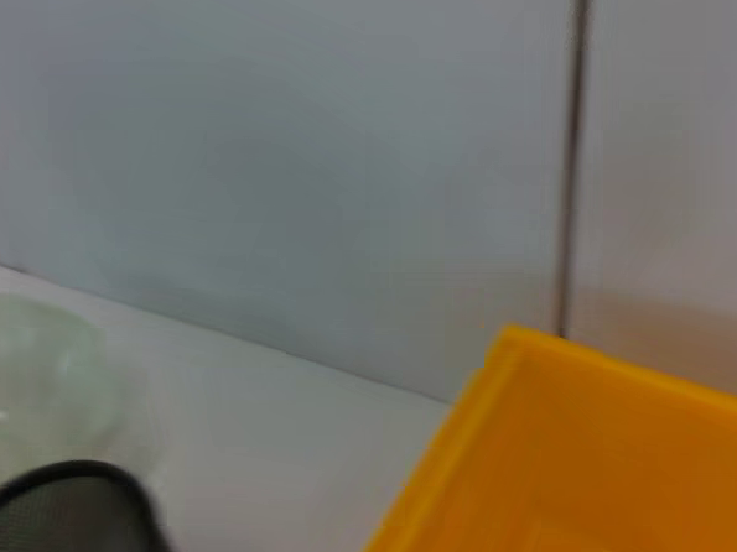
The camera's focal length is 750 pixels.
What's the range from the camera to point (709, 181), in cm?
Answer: Around 28.8 cm
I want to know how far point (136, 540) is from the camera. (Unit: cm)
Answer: Around 27.7 cm
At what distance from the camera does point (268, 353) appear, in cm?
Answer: Around 48.4 cm
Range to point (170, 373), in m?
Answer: Around 0.479 m
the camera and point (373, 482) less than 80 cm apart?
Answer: Yes
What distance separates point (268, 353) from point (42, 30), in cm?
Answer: Around 22.5 cm
